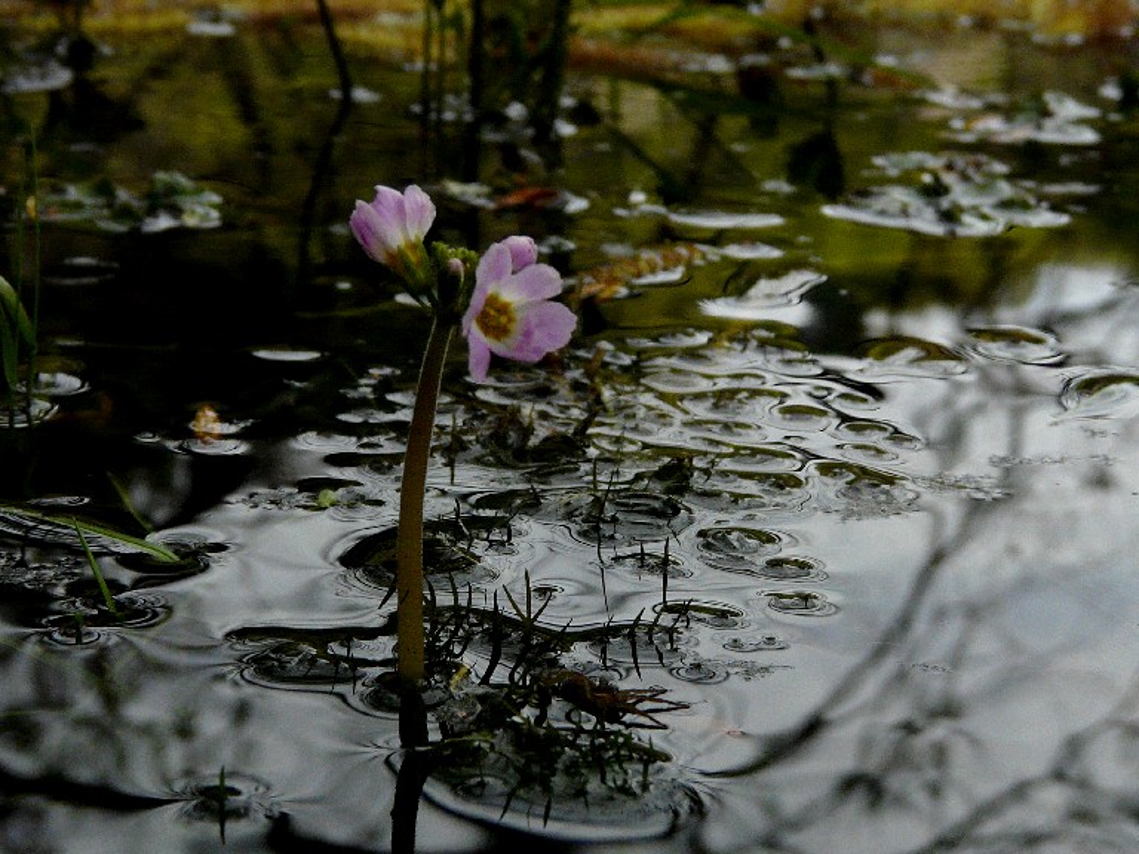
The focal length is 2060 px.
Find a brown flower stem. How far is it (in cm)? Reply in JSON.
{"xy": [414, 510], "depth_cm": 34.3}
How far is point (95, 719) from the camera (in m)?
0.346
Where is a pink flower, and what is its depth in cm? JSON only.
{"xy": [515, 307], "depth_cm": 34.0}
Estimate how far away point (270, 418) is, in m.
0.475
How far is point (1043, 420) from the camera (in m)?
0.485
